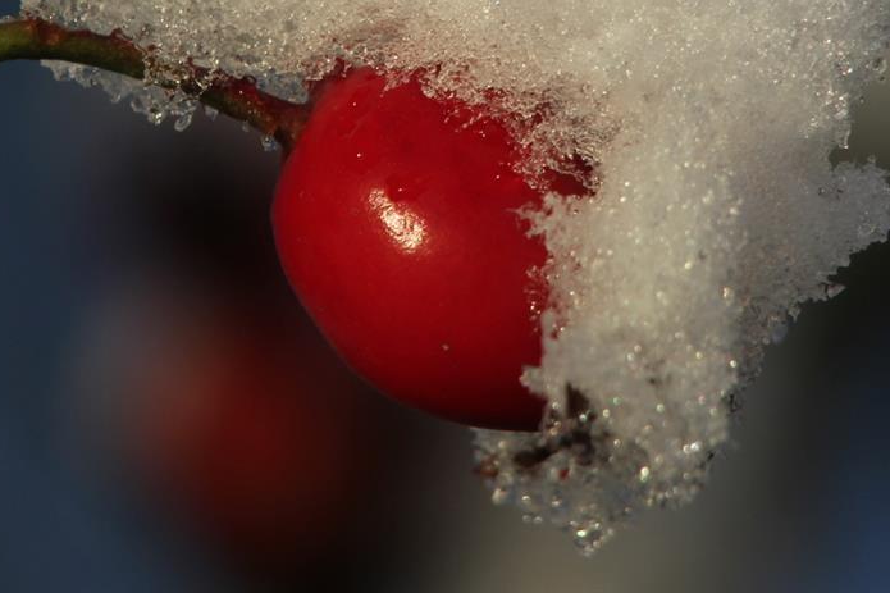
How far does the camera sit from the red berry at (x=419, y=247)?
0.060m.
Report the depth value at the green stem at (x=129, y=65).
0.063m.
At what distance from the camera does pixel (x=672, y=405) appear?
0.057m.
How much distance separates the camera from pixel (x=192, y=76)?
0.064m.
